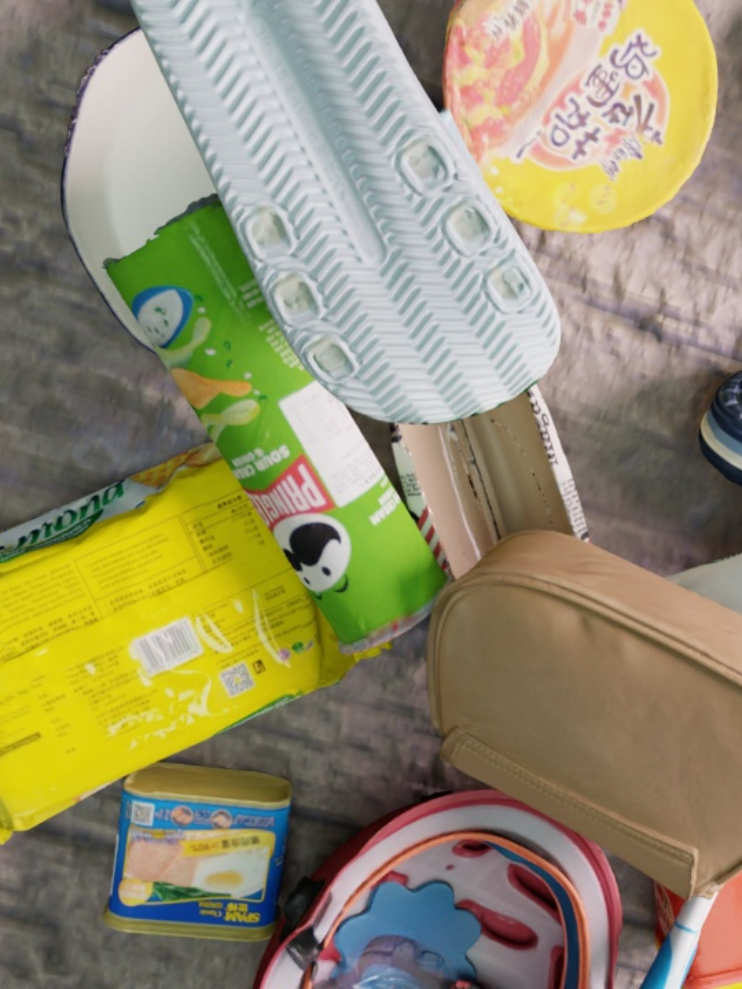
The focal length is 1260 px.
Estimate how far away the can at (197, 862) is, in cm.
73.8
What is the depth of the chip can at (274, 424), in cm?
65.1
